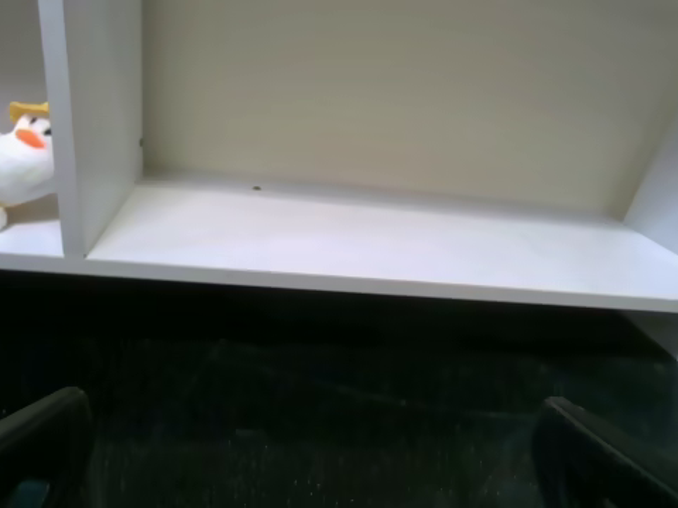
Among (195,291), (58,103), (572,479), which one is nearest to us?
(572,479)

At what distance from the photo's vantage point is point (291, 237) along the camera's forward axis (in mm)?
365

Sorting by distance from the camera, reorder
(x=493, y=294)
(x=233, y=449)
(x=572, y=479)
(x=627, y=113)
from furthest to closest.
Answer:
(x=627, y=113)
(x=493, y=294)
(x=233, y=449)
(x=572, y=479)

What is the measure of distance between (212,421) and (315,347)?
0.12 metres

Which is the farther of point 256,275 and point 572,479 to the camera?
point 256,275

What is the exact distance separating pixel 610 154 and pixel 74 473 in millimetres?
578

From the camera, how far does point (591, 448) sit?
80 mm

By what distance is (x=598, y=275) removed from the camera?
39.5cm

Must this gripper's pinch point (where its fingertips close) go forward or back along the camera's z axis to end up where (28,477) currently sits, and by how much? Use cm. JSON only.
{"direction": "back", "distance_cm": 2.5}

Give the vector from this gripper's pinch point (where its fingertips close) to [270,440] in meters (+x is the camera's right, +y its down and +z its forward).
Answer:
(-0.040, 0.091, 0.201)

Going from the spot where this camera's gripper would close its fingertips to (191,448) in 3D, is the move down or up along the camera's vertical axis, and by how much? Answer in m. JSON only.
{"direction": "down", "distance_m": 0.091}

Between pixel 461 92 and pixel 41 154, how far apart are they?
37.6 cm

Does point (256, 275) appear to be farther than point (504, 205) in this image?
No

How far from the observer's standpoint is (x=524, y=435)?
341 mm

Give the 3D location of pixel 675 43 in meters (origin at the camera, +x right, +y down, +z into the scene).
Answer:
(0.331, -0.208, 0.475)

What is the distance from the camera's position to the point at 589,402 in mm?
384

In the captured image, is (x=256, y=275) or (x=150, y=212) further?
(x=150, y=212)

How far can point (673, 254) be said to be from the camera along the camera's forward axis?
18.90 inches

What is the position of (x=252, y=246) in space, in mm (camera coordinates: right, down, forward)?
(-65, -6, 341)

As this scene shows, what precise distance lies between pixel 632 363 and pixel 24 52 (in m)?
0.62

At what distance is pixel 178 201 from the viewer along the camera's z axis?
396 mm

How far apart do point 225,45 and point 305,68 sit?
0.252ft

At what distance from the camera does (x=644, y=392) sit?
40.8cm

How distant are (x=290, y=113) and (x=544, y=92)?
10.19 inches

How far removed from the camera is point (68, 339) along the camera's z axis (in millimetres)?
356

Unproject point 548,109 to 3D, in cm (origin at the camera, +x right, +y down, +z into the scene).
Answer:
(21.5, -14.9, 49.0)

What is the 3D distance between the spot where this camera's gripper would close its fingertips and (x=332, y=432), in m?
0.23
